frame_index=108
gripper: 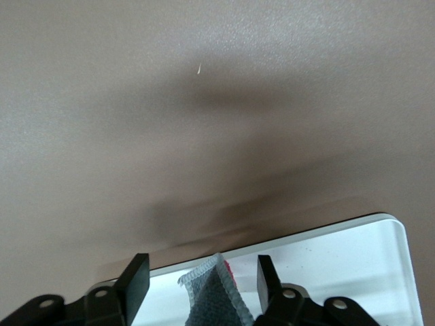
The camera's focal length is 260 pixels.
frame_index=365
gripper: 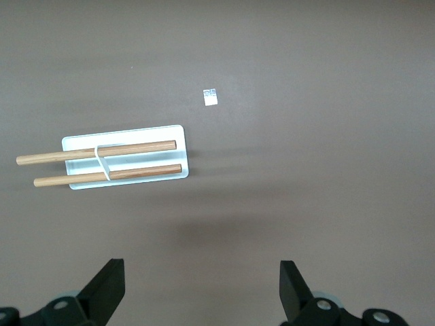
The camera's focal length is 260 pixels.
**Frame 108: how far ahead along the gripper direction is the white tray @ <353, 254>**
0.012 meters

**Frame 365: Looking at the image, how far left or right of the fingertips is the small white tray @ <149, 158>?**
left 0.130 meters

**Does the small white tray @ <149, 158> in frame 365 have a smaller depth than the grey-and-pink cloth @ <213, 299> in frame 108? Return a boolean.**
false

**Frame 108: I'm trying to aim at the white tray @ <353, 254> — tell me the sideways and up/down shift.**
right 0.100 meters, up 0.002 meters

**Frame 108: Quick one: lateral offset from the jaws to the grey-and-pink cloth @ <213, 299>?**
right 0.007 meters

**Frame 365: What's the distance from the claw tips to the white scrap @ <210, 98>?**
0.407 meters

